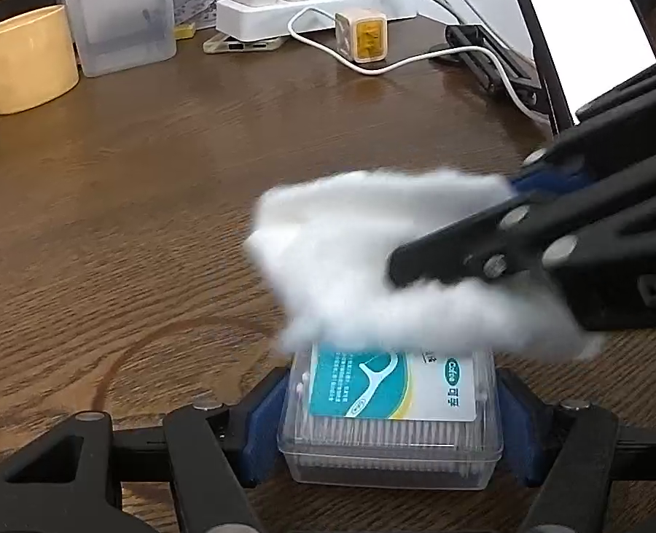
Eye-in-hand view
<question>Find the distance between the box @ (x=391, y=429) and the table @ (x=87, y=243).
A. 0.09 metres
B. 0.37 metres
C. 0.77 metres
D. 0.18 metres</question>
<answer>D</answer>
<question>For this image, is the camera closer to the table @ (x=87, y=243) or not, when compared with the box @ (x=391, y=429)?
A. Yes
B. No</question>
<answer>B</answer>
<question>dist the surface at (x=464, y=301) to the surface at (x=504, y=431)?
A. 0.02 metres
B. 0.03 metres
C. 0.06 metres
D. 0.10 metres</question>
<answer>B</answer>
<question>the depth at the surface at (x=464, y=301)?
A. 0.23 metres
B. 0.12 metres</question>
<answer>B</answer>
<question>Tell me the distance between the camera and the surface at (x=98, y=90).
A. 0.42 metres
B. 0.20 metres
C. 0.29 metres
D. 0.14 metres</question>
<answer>A</answer>
